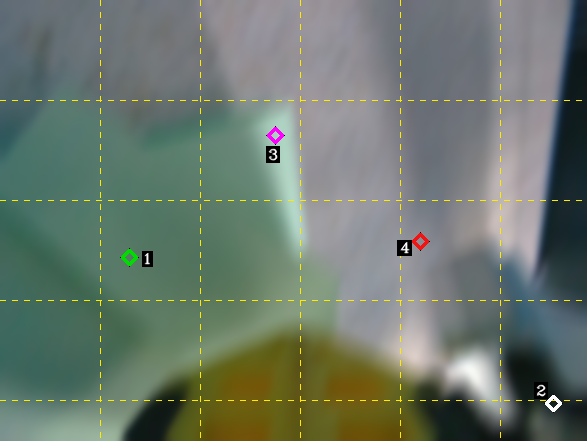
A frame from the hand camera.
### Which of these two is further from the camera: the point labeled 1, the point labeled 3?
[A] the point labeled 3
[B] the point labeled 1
[A] the point labeled 3

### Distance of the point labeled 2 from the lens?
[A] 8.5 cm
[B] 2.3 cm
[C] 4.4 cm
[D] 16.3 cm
[A] 8.5 cm

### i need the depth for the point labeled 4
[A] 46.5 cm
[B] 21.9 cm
[B] 21.9 cm

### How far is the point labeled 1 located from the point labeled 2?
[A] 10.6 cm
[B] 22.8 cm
[A] 10.6 cm

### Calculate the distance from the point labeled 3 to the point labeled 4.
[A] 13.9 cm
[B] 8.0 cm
[A] 13.9 cm

